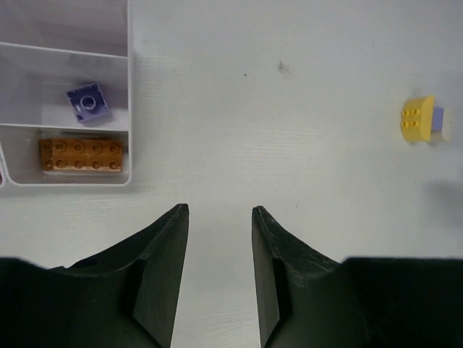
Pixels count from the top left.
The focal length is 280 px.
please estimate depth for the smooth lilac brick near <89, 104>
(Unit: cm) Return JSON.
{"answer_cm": 28.0}

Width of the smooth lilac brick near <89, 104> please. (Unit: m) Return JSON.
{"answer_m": 0.031}

